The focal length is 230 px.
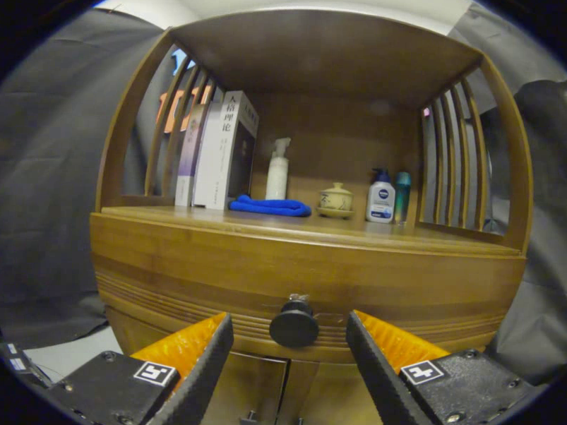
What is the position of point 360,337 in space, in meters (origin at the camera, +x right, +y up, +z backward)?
(0.044, -0.082, -0.107)

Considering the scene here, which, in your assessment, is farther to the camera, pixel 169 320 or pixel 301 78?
pixel 301 78

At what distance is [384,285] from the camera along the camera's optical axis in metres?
0.166

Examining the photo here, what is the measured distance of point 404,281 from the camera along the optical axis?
16.4 centimetres

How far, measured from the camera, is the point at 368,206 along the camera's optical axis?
1.624 feet

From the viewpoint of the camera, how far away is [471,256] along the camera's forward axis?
0.507 ft

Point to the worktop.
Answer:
[400, 237]

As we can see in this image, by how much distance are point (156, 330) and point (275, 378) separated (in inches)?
5.76

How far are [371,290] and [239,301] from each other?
115mm

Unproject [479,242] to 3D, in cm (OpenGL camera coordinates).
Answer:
(26.2, -4.0, -21.5)

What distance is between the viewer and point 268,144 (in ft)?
1.780

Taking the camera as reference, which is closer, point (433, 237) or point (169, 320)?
point (169, 320)

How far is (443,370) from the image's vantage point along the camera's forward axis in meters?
0.048

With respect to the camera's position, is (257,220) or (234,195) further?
(234,195)

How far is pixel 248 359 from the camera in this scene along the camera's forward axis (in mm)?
176

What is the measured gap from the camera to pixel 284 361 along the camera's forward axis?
6.79 inches

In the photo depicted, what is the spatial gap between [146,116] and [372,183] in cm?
109.7

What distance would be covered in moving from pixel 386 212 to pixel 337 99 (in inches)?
13.96
